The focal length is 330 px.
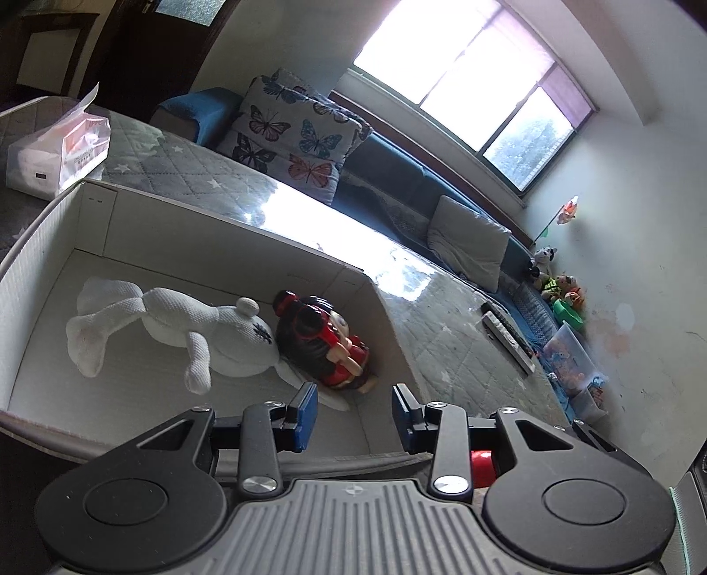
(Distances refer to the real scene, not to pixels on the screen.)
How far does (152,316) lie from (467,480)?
0.578ft

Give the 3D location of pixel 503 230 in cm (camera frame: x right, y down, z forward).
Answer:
(96.1, -51.5, 191.9)

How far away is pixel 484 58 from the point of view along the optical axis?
187.4cm

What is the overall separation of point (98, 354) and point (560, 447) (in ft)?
0.699

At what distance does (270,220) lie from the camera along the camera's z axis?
410 millimetres

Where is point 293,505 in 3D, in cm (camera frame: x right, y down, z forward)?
(-1.2, 3.8, 5.5)

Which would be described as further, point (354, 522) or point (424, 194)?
point (424, 194)

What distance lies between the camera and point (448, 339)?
0.471 m

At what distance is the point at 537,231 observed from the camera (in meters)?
2.427

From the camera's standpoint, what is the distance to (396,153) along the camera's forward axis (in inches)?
66.13

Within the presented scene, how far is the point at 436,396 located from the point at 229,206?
33.8cm

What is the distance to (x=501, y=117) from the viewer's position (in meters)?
2.233

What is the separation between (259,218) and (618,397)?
2073mm

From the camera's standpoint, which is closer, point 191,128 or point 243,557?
point 243,557

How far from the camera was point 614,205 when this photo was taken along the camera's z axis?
1.761 metres

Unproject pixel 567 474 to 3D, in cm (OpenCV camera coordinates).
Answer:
(4.7, 3.6, 5.4)

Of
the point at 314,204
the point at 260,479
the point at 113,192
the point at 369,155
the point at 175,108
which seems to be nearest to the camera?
the point at 260,479

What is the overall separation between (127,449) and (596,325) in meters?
2.335

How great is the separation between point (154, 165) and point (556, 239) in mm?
2665

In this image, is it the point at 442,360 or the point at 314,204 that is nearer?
the point at 442,360

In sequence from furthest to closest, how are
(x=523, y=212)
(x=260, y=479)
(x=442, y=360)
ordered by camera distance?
1. (x=523, y=212)
2. (x=442, y=360)
3. (x=260, y=479)

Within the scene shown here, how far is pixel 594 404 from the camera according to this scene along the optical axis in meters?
1.380

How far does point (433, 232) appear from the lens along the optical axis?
1896 millimetres
